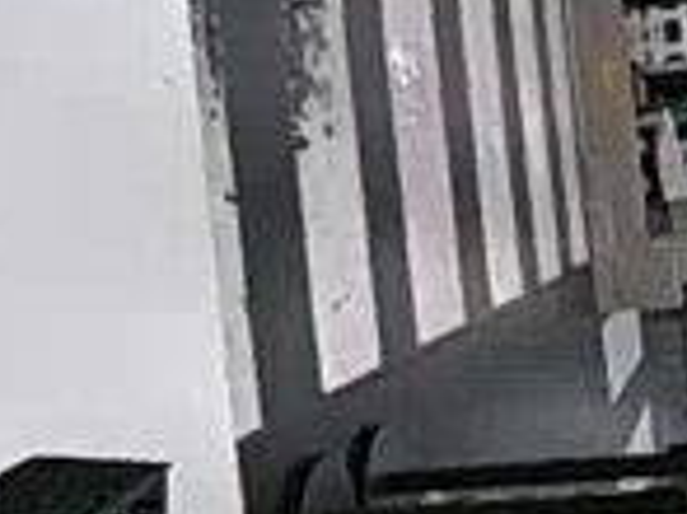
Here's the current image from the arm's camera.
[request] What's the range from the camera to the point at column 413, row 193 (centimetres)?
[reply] 339.0 cm, roughly.
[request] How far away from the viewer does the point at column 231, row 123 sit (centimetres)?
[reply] That's 232.2 cm.
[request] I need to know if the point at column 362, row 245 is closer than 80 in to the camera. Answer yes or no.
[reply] no
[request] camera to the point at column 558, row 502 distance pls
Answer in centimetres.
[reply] It's roughly 226.7 cm from the lens.
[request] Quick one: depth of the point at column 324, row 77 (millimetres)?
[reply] Looks like 2800 mm.
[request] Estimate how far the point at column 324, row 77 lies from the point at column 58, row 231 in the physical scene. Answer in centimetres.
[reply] Best guess: 228.7 cm.
